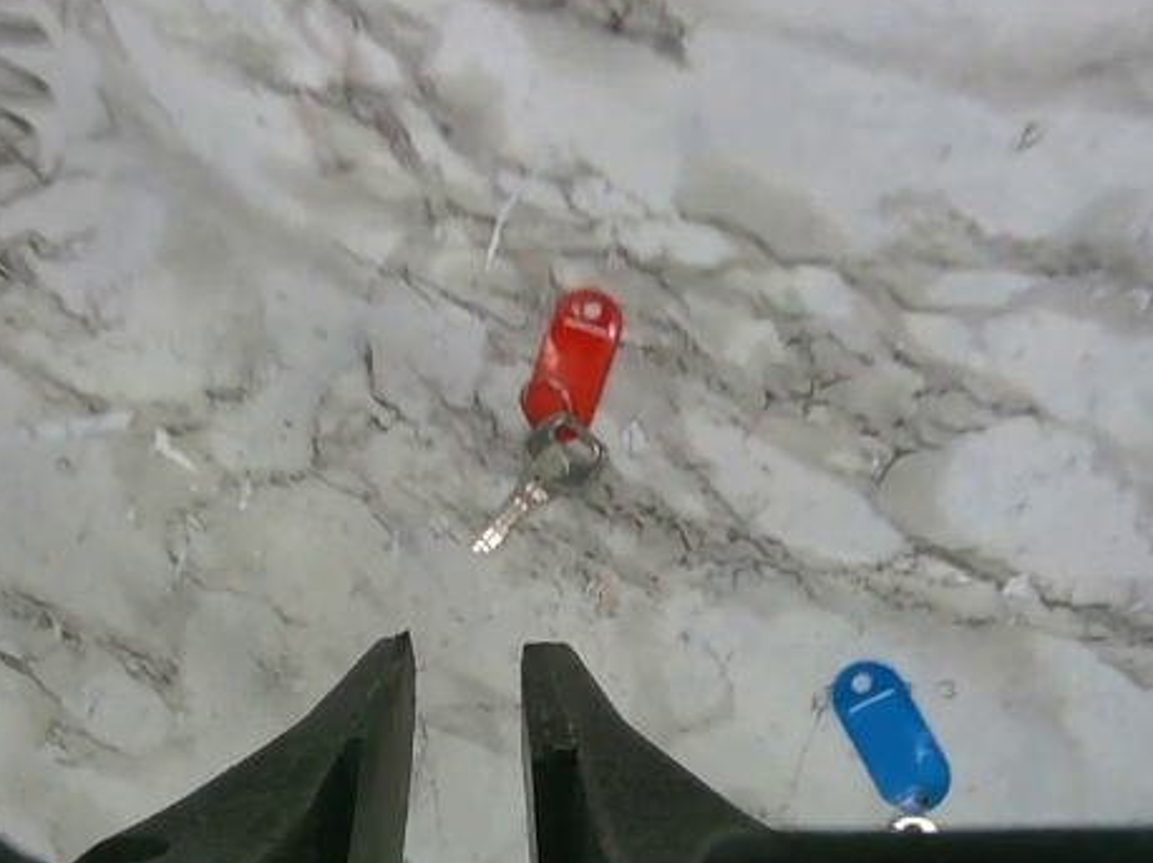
If the robot picked up the blue key, it would carry it to the red key tag by moving it to the left in the frame.
Vertical direction in the photo, the blue key to the red key tag: up.
